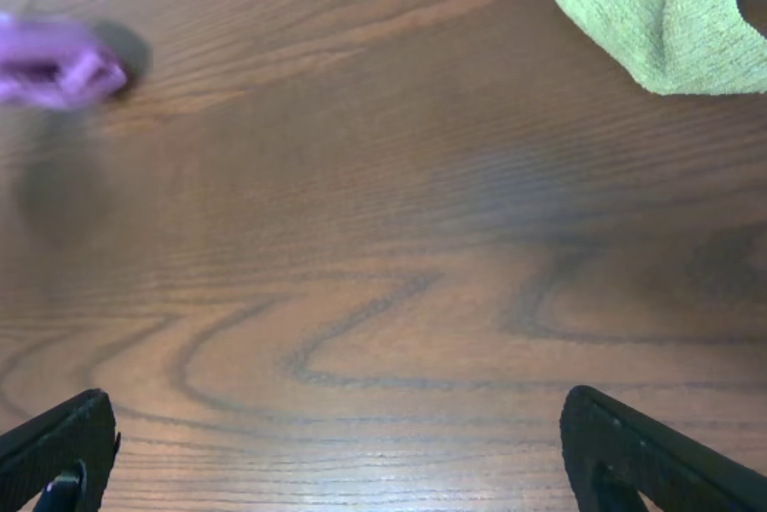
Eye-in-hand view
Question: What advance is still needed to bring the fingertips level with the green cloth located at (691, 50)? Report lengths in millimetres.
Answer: 179 millimetres

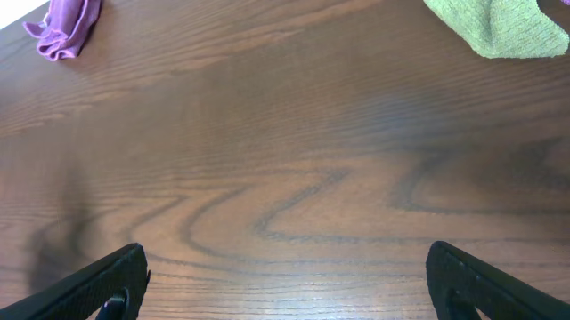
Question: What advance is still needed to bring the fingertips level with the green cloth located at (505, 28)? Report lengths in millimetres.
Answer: 180 millimetres

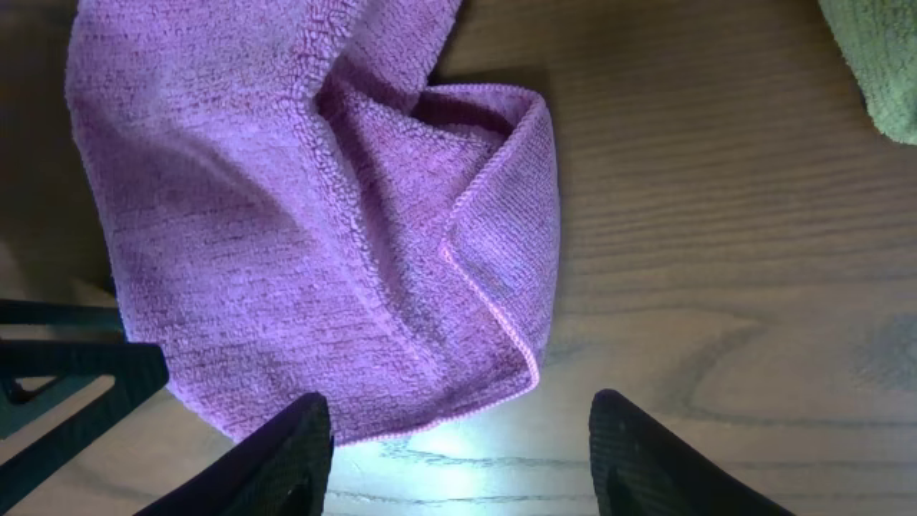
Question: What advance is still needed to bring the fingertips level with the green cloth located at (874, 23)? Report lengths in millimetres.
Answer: 124 millimetres

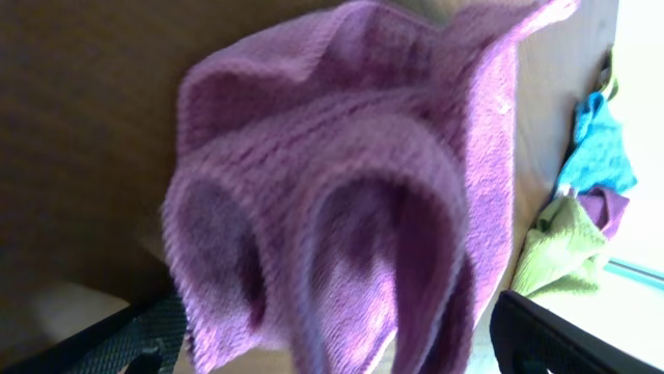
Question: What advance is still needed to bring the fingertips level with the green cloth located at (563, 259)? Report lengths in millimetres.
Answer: 269 millimetres

